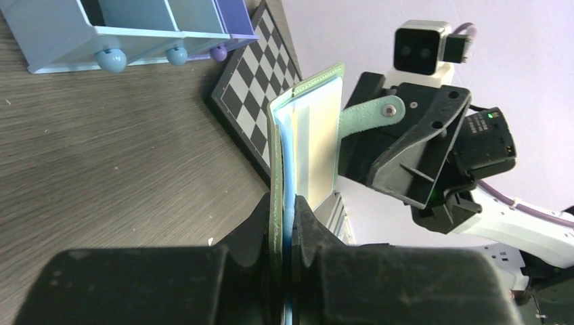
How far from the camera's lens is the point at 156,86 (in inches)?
11.56

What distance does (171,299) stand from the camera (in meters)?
0.030

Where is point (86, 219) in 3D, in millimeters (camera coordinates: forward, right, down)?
(209, -145, 41)

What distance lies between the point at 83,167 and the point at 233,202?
0.188 m

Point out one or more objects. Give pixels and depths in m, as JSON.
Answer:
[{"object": "pale cream card", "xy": [318, 145], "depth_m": 0.186}]

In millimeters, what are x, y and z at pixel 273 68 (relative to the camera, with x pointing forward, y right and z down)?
(526, -24, -171)

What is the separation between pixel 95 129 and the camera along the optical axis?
0.228 metres

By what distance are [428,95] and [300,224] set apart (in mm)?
198

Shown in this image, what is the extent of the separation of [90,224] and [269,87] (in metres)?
0.350

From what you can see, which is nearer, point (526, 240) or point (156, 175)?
point (156, 175)

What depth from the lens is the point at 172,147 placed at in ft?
0.980

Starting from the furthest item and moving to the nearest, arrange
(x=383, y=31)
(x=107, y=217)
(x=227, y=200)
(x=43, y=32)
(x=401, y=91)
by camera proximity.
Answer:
(x=383, y=31) > (x=227, y=200) > (x=401, y=91) > (x=107, y=217) > (x=43, y=32)

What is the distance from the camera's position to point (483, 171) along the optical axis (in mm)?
301

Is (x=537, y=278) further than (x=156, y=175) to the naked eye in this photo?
Yes

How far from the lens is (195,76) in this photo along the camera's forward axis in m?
0.353

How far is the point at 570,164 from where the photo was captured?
0.661m

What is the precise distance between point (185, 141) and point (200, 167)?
34mm

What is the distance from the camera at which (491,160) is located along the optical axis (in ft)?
0.930
